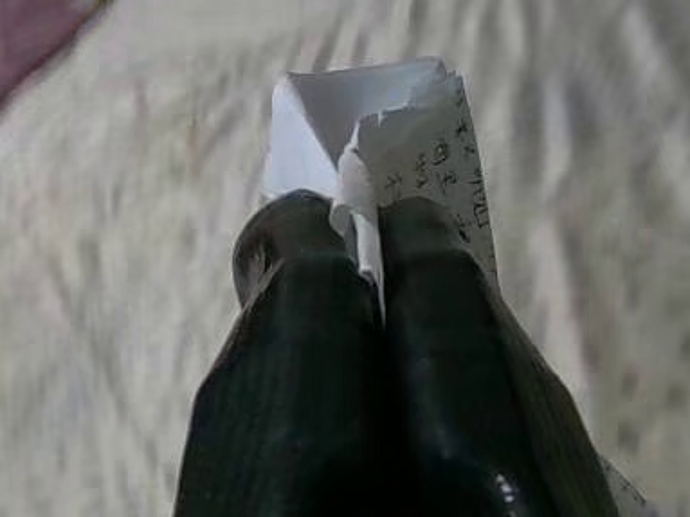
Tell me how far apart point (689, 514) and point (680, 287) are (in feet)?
0.29

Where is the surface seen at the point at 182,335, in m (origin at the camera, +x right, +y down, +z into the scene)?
(-0.072, 0.034, 0.323)

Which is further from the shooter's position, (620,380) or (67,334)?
(67,334)

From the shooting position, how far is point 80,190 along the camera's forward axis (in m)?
0.46

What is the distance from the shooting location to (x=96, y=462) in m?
0.28

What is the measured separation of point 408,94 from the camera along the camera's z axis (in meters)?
0.12

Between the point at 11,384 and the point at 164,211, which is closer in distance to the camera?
the point at 11,384

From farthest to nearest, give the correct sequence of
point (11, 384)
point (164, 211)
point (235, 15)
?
point (235, 15) → point (164, 211) → point (11, 384)

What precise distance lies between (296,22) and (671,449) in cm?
46.0

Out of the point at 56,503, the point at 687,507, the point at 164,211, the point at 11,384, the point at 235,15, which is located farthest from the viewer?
the point at 235,15

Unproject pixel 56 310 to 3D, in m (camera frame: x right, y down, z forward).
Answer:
(-0.146, 0.026, 0.365)

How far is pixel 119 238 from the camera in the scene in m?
0.40

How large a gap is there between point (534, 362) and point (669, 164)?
0.956 ft

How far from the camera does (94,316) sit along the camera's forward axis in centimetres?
35.3

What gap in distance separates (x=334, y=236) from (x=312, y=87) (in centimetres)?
4.3

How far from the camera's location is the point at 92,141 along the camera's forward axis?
20.40 inches

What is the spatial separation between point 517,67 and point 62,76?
16.94 inches

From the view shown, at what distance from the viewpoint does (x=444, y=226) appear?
8.7cm

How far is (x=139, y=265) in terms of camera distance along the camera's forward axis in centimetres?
37.6

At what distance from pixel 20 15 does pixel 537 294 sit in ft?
2.33

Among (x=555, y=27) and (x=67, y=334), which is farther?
(x=555, y=27)

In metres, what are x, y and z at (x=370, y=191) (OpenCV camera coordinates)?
(0.003, -0.008, 0.092)

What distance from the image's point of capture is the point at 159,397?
29.8 cm
